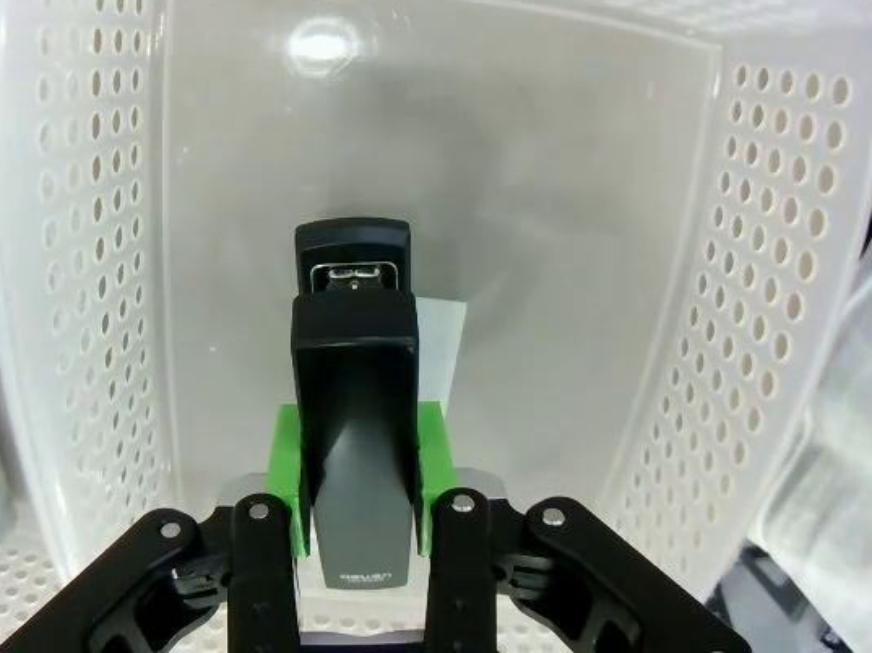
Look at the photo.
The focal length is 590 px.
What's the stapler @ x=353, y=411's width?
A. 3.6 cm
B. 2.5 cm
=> B
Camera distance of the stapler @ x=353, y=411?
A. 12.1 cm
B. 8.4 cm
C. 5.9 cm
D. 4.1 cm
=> A
